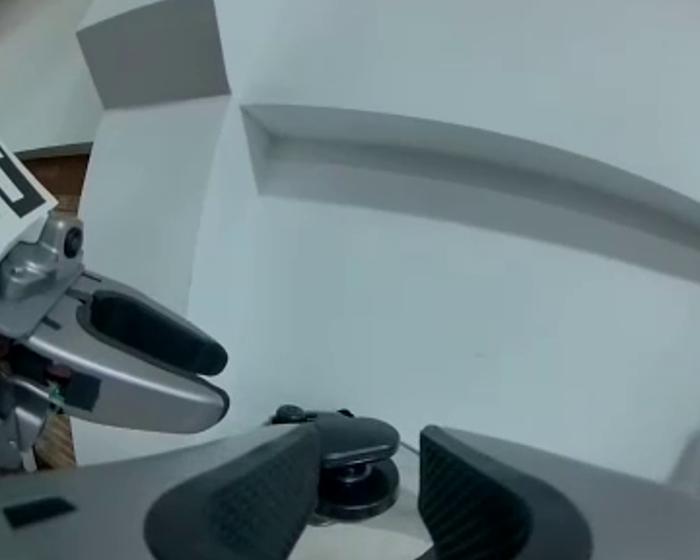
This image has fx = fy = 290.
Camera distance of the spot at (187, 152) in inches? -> 20.2 inches, roughly.
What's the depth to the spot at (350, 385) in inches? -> Maybe 25.6 inches.
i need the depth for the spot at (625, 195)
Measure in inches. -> I'd estimate 20.7 inches.
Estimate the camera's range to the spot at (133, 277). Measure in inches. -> The spot at (133, 277) sits about 20.8 inches away.
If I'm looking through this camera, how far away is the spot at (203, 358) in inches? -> 7.5 inches from the camera.
